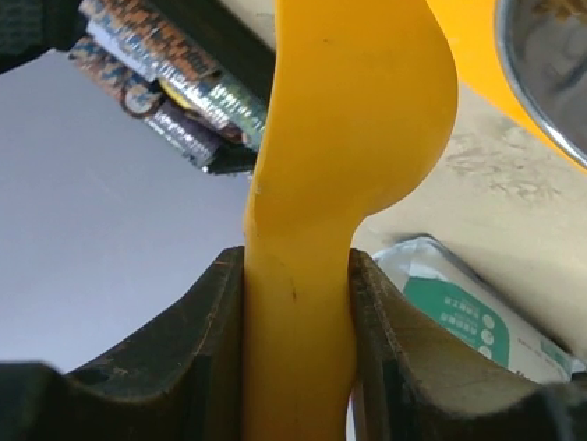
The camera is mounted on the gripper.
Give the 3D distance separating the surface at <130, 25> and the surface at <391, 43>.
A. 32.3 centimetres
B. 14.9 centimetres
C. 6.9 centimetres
A
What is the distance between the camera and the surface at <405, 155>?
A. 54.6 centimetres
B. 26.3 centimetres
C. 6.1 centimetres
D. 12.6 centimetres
D
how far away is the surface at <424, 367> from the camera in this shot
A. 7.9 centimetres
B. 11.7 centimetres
A
